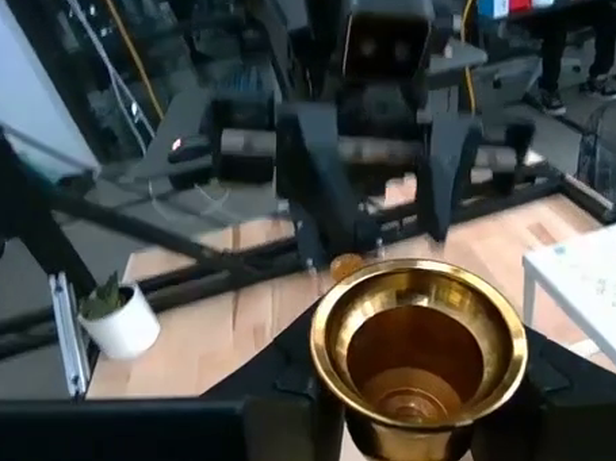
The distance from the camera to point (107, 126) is 355 centimetres.
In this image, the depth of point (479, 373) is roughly 8 centimetres.
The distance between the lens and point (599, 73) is 265 centimetres.
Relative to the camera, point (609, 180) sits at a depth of 145 centimetres.
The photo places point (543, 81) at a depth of 268 centimetres.
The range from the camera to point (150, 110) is 354 centimetres.
